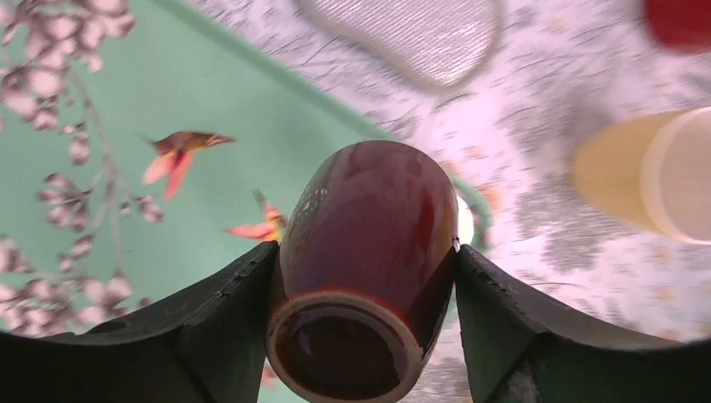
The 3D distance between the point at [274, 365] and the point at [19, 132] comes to 29.9 centimetres.
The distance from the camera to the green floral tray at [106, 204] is 30.9 centimetres.
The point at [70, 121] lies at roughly 30.1 centimetres from the camera.
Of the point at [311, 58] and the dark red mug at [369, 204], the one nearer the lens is the dark red mug at [369, 204].
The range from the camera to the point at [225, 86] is 30.4 centimetres.
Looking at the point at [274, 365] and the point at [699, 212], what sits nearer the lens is the point at [274, 365].
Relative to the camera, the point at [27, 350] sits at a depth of 4.4 centimetres.
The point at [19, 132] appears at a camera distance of 30.1 centimetres.
